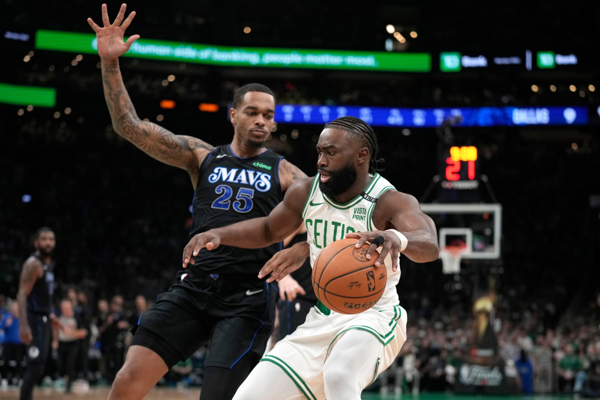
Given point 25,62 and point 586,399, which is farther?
point 25,62

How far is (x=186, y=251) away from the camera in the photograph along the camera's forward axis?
3.77 metres

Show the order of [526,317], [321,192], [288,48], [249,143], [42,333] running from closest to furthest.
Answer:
1. [321,192]
2. [249,143]
3. [42,333]
4. [526,317]
5. [288,48]

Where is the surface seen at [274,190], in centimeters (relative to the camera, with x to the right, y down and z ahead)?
(-18, -7, 470)

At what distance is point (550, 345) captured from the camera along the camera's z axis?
16.6m

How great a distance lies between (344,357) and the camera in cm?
355

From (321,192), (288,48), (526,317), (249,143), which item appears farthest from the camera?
(288,48)

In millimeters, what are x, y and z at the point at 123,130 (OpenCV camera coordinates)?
(-1289, -506, 4867)

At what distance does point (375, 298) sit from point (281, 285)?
1383 millimetres

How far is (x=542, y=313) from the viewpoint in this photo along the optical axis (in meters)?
21.0

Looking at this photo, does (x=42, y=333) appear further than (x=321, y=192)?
Yes

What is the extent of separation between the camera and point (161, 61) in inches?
912

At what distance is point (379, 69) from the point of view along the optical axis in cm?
2475

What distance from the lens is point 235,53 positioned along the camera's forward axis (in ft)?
77.8

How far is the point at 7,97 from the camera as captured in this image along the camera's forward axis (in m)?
21.6

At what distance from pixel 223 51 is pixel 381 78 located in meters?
6.75

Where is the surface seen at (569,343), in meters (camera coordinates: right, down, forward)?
(6.61, 3.52, 16.39)

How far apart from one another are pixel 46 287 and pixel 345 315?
5117 mm

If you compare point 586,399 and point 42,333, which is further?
point 586,399

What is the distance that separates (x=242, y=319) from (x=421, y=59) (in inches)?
852

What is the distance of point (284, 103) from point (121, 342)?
40.9ft

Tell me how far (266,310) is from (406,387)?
12335 millimetres

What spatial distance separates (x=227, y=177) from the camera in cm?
467
